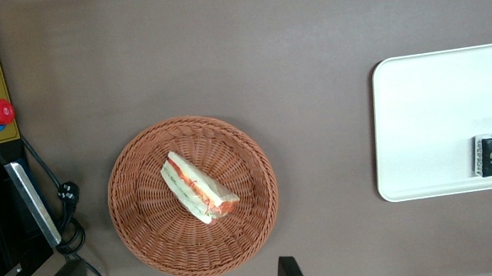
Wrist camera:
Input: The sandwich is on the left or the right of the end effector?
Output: left
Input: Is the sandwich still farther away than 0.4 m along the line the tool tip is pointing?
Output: No
